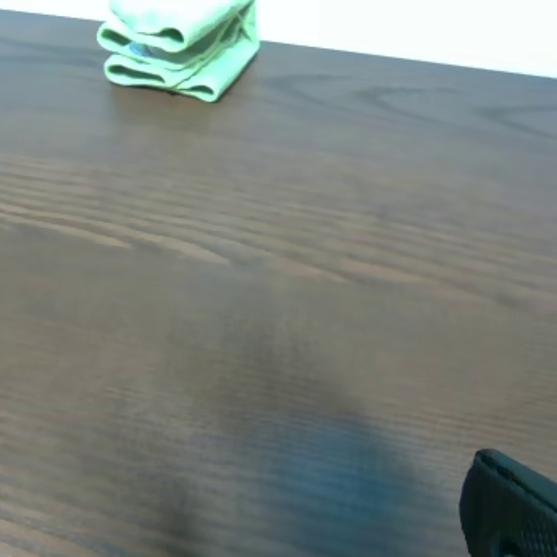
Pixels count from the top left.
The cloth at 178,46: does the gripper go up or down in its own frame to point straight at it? up
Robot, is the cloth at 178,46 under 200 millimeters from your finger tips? no
